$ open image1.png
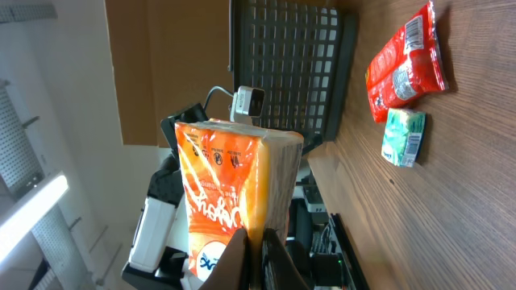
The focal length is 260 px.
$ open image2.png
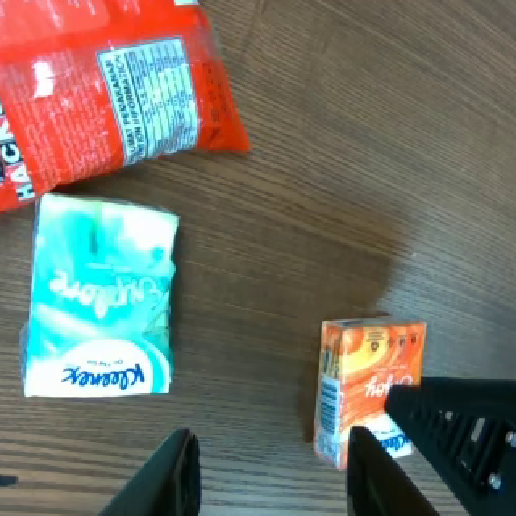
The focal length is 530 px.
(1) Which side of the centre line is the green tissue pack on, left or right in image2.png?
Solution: Left
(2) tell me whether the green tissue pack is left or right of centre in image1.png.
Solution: Right
